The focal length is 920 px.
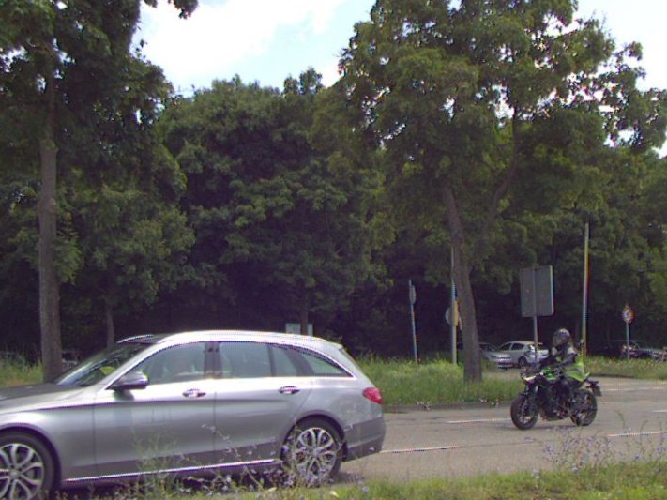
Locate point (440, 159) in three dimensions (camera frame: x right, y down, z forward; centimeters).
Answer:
(243, -199, 2180)

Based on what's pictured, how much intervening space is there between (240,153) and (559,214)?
2013cm

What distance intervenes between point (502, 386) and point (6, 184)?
24.8m

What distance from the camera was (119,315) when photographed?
4467cm

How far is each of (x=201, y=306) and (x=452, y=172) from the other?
84.1 ft

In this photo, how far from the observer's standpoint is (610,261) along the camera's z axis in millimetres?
55505

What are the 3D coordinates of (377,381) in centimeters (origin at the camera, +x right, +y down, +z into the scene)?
(42, 125, 915)

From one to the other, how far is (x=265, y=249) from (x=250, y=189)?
2.81m

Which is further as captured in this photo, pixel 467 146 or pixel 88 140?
pixel 467 146

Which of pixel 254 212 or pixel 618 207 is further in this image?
pixel 618 207

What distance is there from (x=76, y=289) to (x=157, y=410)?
3340 cm

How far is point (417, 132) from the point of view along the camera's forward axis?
23482 mm

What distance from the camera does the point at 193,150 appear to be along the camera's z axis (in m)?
43.4

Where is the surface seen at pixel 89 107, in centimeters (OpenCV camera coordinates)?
(-543, -302, 2038)

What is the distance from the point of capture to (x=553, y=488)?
7174mm

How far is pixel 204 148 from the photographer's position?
145 feet

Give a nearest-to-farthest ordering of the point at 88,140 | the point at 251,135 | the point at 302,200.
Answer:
the point at 88,140
the point at 251,135
the point at 302,200

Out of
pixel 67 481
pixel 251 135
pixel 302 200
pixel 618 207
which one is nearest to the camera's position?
pixel 67 481

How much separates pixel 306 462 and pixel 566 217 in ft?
167

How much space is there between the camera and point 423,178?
22839 millimetres

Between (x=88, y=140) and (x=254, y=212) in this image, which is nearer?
(x=88, y=140)

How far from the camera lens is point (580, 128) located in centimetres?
2283

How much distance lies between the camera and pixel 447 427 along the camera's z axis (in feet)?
31.7
